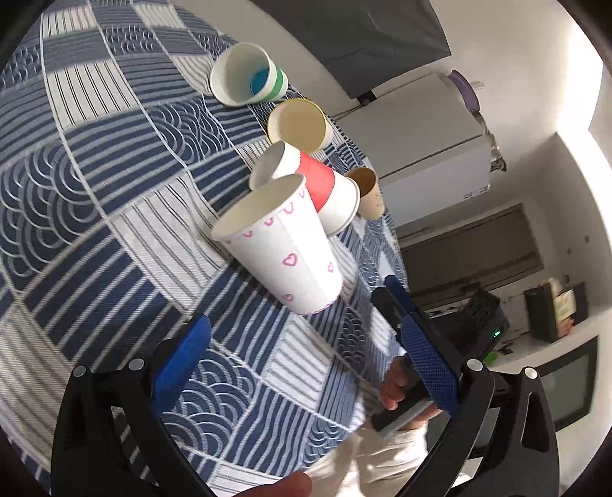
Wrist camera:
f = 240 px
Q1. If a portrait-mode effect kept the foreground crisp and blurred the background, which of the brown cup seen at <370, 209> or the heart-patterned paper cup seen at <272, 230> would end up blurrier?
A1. The brown cup

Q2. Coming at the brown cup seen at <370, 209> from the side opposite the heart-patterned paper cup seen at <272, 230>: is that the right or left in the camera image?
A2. Right

